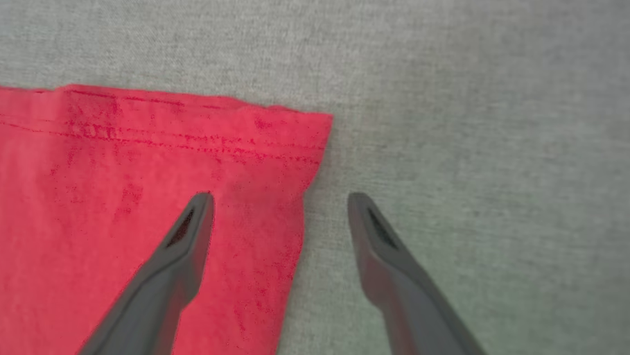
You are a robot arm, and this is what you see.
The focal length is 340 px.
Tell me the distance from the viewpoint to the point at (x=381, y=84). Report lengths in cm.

12.5

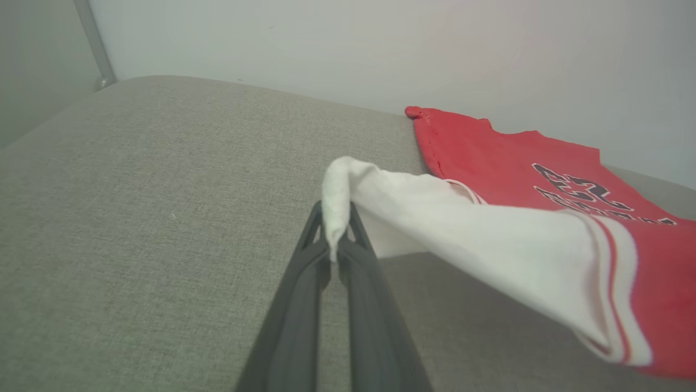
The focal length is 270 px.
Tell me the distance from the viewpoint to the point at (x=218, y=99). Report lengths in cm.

33.6

